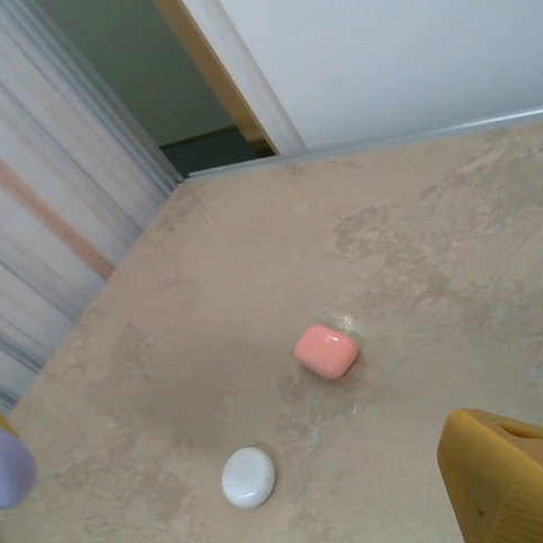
The approach-axis offset between the TCP and the pink case at [325, 351] is 273 millimeters.
The approach-axis offset between the TCP and the white round case at [249, 476] is 195 millimeters.
The sideways and vertical offset from the gripper's axis to the white round case at [249, 476] is 27 millimeters to the right and 254 millimeters down.
